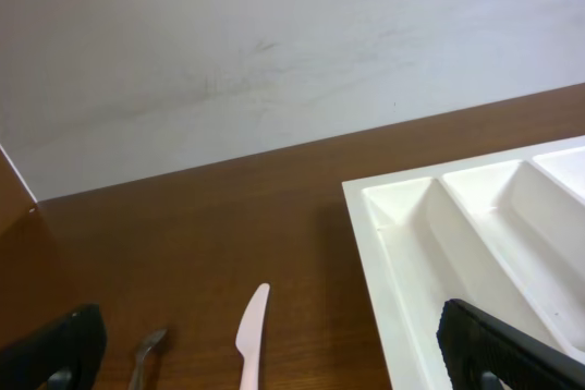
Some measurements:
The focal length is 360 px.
If the camera pans left, will the thin metal utensil at (150, 340) drift toward the middle of the frame?
=> Yes
Scanning the photo from left to right, which object comes up first: the pale plastic knife at (247, 341) or the thin metal utensil at (150, 340)?
=> The thin metal utensil
